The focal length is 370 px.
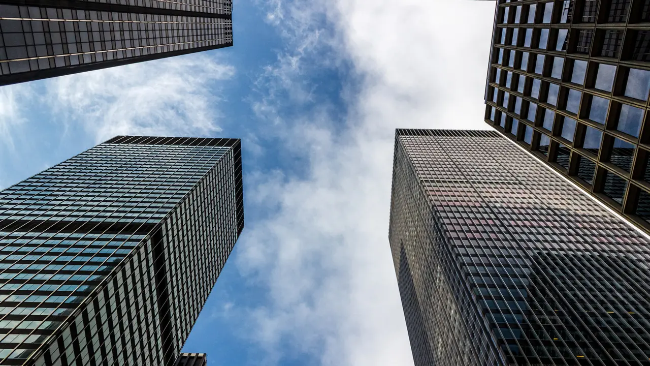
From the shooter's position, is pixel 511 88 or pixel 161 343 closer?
pixel 511 88

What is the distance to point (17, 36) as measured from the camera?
3444 cm

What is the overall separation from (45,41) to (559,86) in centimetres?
5049

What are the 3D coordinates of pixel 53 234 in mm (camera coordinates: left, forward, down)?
(44821, 61781, 8427)

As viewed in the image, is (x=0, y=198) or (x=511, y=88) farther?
(x=0, y=198)

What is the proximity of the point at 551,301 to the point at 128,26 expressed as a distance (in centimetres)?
8113

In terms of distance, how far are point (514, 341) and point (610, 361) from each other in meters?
11.5

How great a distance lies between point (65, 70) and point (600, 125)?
5331cm

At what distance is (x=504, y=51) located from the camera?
46.7 meters

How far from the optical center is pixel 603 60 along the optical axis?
2664cm

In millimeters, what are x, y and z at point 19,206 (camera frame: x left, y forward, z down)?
(58215, 71188, 4396)

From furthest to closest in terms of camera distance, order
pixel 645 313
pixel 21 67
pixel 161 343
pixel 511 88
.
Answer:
pixel 161 343 > pixel 645 313 > pixel 511 88 > pixel 21 67

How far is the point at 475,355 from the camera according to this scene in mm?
57469

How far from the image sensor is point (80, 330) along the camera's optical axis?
150 ft

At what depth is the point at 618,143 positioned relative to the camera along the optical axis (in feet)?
86.9

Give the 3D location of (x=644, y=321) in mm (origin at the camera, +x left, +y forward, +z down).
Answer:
(-47425, 55594, 20562)

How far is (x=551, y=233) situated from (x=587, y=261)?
858cm

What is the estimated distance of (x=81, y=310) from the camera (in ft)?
149

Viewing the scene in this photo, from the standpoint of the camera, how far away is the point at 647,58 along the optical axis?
74.4 feet

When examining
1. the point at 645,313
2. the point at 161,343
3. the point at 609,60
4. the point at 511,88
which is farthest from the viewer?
the point at 161,343

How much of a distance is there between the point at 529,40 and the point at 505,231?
156ft

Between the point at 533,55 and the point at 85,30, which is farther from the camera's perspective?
the point at 85,30

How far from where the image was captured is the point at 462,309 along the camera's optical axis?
208 ft
